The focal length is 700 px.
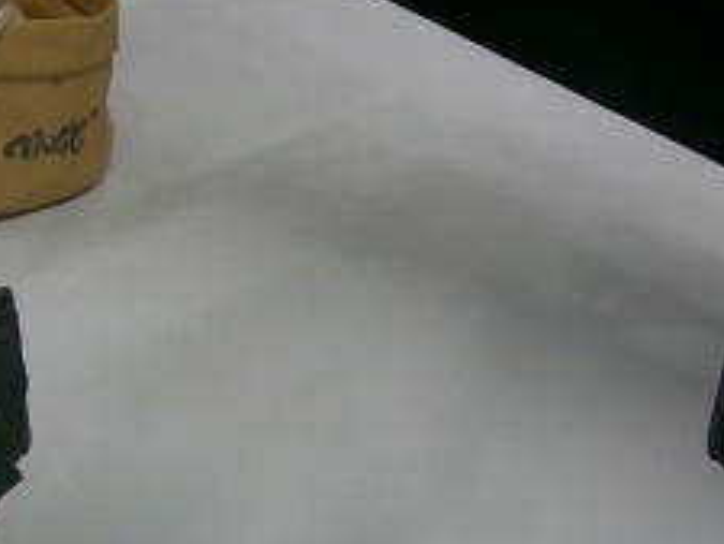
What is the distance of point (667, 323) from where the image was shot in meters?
0.34

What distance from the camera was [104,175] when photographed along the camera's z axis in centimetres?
28.8

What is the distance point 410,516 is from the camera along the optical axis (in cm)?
21.1

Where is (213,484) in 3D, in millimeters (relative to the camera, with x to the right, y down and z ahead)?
(-43, 62, 198)

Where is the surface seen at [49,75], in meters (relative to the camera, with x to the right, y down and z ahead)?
(-0.108, -0.068, 0.232)

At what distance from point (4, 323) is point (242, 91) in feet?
1.09

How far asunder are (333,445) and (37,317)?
0.11 m

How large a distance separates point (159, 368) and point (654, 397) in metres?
0.20

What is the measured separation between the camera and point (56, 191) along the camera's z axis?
263 mm

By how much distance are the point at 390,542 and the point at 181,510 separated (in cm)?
6.1

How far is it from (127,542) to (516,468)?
13.0 centimetres

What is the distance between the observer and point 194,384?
223 millimetres

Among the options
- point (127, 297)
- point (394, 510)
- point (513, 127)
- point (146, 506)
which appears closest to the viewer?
point (146, 506)

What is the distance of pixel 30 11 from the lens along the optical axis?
27.0 cm

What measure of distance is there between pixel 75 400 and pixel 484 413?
14.1 cm

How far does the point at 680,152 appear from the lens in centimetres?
51.2

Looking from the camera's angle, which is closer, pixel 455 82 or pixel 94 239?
pixel 94 239

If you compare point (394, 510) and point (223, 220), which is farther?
point (223, 220)

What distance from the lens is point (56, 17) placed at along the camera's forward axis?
270 millimetres

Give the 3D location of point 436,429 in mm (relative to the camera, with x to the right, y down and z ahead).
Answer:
(25, 54, 241)

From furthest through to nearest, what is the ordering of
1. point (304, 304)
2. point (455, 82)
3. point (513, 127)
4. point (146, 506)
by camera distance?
1. point (455, 82)
2. point (513, 127)
3. point (304, 304)
4. point (146, 506)

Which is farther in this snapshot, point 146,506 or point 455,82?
point 455,82

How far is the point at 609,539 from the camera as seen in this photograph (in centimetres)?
22.8
